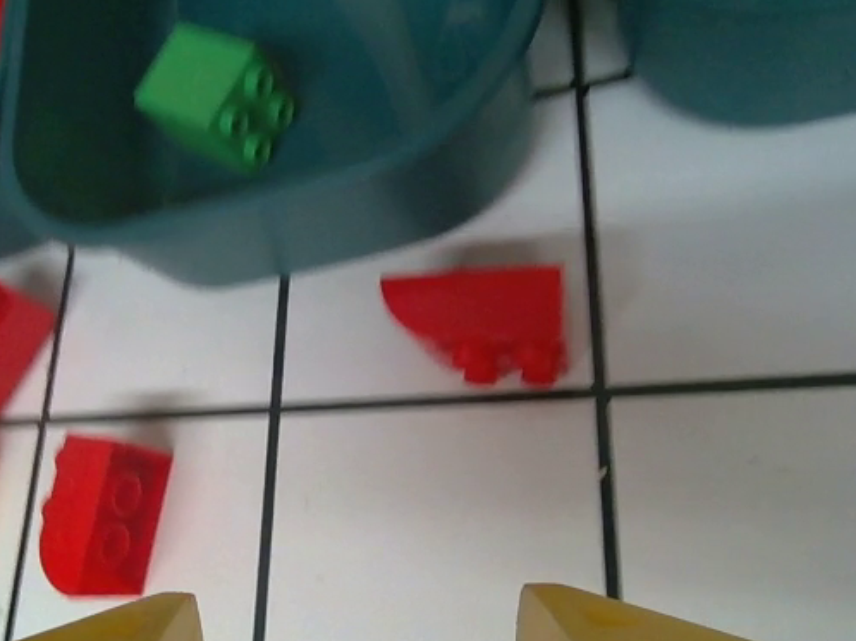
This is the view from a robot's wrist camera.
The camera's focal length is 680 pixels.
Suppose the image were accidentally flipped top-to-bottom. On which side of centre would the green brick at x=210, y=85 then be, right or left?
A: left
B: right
A
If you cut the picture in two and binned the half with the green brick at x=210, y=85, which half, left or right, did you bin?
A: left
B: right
A
